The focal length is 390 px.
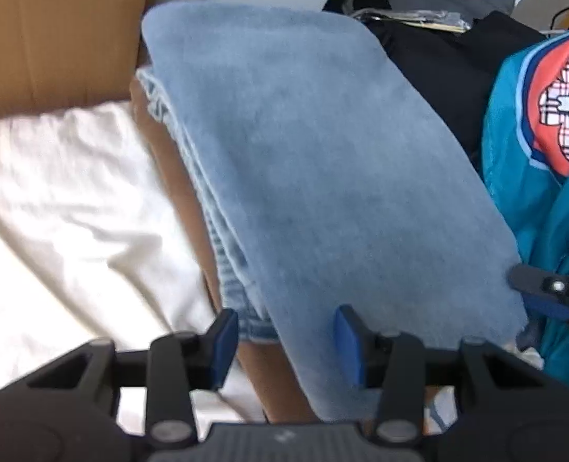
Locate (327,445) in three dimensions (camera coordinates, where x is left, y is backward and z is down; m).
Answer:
(-0.007, -0.055, 0.035)

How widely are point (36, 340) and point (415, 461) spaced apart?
0.918ft

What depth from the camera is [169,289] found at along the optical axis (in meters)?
0.29

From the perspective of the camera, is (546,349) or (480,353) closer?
(480,353)

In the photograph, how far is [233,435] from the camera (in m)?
0.06

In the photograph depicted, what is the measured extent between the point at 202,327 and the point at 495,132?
35.6 centimetres

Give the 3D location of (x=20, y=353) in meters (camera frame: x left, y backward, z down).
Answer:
(0.196, -0.222, 0.092)

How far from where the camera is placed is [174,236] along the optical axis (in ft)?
1.04

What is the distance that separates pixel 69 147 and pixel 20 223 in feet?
0.30

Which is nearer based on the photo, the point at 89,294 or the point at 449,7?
the point at 89,294

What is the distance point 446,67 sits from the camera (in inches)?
17.37

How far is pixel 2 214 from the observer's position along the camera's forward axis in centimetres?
26.8

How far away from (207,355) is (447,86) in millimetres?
470

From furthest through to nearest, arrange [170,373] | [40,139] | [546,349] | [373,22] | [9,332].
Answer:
[373,22], [546,349], [40,139], [9,332], [170,373]

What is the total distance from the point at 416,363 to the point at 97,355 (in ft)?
0.25

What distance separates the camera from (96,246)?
28.7cm

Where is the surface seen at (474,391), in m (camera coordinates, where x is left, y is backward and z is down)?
(-0.039, -0.067, 0.033)

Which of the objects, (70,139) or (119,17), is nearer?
(119,17)

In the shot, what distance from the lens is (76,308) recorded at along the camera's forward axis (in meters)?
0.26

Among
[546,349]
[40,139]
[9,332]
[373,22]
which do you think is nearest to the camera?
[9,332]

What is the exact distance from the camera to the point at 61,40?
247 millimetres

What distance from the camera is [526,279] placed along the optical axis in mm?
258

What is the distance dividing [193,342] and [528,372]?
0.290ft
